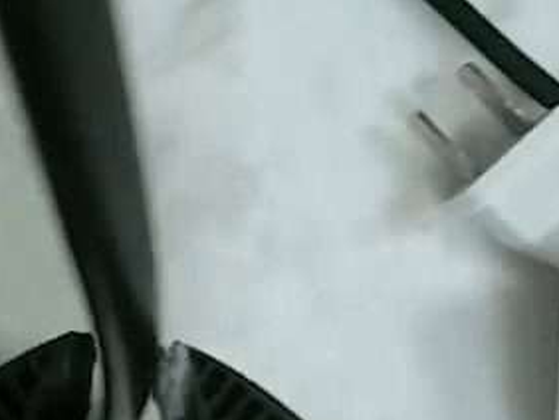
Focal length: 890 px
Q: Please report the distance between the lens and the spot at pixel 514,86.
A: 17.0 centimeters.
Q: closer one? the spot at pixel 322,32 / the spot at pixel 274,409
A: The spot at pixel 274,409.
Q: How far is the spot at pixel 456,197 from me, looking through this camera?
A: 15.8 centimeters.
